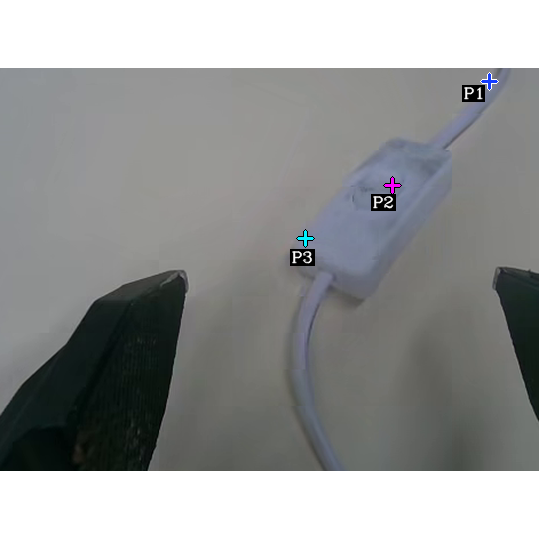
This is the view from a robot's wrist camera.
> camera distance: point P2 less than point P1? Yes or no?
yes
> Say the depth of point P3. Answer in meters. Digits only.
0.125
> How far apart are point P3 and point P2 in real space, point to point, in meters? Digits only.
0.032
